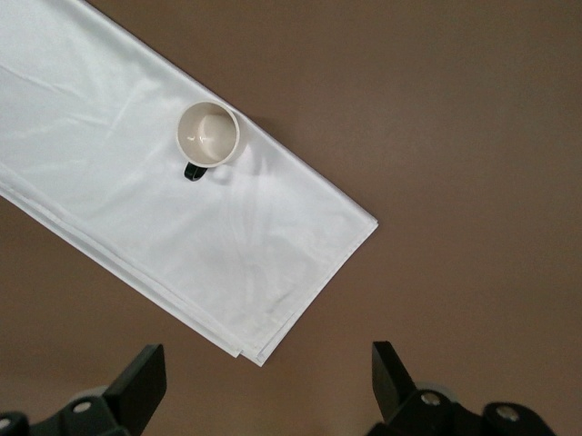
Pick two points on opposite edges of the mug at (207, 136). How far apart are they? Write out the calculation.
Real span ≈ 10.3 cm
Opposite edges: (198, 102), (216, 166)
Span in the image = √((216 - 198)² + (166 - 102)²) = 66 px
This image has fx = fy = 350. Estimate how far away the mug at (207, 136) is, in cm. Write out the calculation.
Depth = focal length · real span / span in the image = 350 · 10.3 / 66 = 54.6 cm
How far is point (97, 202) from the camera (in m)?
0.606
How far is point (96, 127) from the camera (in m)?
0.586
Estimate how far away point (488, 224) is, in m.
0.589
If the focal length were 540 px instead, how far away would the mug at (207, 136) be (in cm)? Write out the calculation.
Depth = focal length · real span / span in the image = 540 · 10.3 / 66 = 84.3 cm
